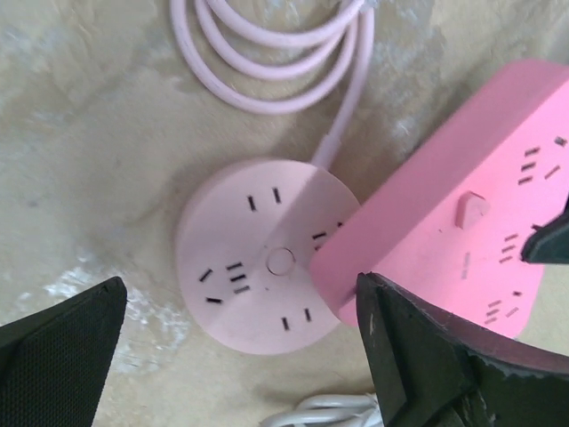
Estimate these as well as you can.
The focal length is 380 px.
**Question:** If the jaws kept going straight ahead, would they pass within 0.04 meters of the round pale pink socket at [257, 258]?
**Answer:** Yes

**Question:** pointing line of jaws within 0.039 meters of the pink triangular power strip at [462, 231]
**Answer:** No

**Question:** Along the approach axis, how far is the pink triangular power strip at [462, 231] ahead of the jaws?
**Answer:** Roughly 0.018 meters

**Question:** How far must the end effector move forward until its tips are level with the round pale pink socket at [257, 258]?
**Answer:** Roughly 0.027 meters

